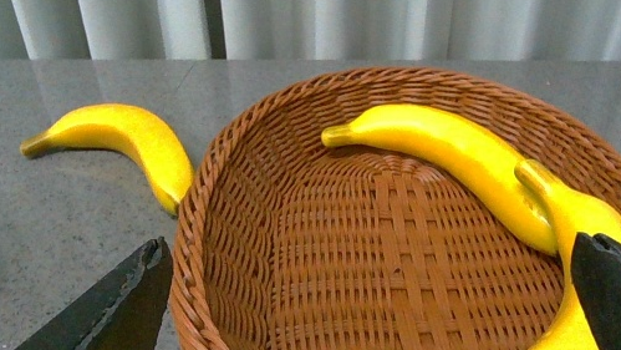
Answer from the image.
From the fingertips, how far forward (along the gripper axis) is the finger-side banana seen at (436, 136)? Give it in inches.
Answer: about 9.6 inches
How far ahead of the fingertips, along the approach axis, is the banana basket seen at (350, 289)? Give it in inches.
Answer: about 5.0 inches
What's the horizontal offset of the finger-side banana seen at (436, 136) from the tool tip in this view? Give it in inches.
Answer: right by 3.1 inches
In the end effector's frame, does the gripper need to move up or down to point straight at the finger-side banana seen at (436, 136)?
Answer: down
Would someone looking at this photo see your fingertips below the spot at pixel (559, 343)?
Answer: no
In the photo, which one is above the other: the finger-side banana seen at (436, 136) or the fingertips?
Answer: the finger-side banana seen at (436, 136)
